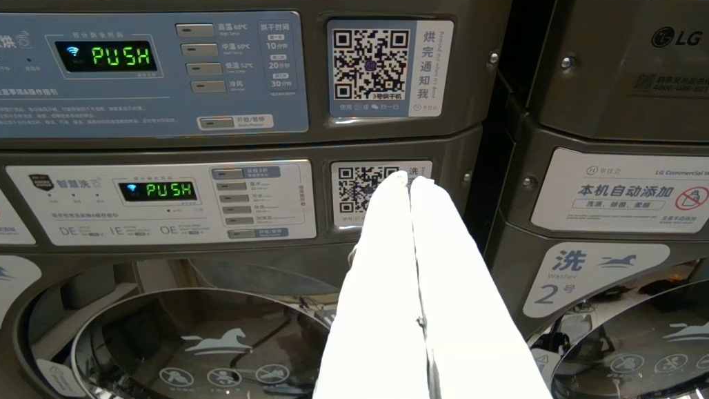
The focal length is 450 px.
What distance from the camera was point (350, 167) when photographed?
1.459 ft

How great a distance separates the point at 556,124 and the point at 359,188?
0.203 m

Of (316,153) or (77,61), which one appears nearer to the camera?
(77,61)

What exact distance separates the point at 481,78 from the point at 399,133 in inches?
3.45

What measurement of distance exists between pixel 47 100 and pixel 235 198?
17.2 cm

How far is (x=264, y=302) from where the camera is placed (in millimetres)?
600

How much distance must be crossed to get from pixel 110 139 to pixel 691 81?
50.9 cm

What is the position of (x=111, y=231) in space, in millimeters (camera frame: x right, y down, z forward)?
(-254, 34, 476)

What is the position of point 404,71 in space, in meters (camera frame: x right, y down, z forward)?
(0.042, -0.108, 0.384)

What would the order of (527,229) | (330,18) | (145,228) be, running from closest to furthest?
(330,18), (145,228), (527,229)

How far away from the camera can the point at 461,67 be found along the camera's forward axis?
38.8cm

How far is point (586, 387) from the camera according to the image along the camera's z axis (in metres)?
0.750

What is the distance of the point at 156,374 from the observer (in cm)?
70.2

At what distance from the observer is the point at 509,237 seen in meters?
0.542

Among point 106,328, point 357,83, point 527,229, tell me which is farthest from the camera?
point 106,328

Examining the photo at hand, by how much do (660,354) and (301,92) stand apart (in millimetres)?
712

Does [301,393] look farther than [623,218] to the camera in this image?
Yes

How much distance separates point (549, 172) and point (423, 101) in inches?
6.58

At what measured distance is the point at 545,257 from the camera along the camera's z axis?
0.538 metres

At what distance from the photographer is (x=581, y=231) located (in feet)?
1.664

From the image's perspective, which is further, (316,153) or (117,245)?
(117,245)

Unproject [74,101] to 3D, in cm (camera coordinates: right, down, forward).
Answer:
(-23.0, -8.0, 37.9)

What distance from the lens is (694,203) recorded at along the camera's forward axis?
47.5cm
